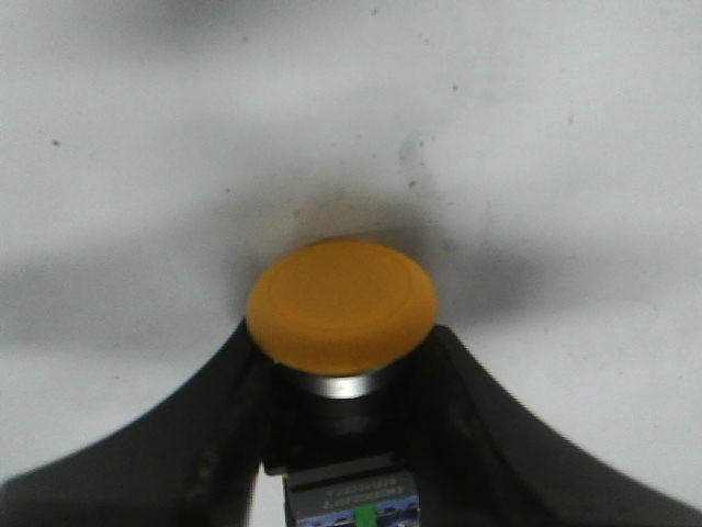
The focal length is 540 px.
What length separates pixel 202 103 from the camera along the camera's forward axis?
0.105 meters

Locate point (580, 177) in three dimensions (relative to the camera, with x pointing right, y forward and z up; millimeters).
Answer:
(55, 129, 15)

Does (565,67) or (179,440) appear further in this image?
(565,67)

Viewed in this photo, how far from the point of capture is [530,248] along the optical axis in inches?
5.36

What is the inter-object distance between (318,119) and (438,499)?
7.6 cm

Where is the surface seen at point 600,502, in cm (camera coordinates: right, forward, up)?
(2.9, 6.4, -3.1)

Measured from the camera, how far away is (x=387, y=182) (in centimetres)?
12.1

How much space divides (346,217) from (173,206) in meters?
0.037

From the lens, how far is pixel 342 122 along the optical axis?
0.113 meters

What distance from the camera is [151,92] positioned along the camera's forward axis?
103mm

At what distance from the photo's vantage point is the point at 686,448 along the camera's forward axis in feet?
0.614

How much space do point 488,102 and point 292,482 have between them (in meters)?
0.089

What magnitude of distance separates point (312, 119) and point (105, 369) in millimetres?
76

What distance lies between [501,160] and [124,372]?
102mm

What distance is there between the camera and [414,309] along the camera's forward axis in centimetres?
10.6

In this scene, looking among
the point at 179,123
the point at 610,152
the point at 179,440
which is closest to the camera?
the point at 179,440

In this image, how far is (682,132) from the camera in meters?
0.129

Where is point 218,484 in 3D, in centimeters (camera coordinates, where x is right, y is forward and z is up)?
(-1.8, 7.3, -3.3)

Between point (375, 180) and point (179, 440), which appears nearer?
point (179, 440)

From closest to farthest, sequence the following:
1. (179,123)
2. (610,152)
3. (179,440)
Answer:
(179,440) < (179,123) < (610,152)

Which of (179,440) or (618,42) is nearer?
(179,440)

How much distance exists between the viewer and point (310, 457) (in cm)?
11.1

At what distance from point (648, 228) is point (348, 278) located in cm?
8.4
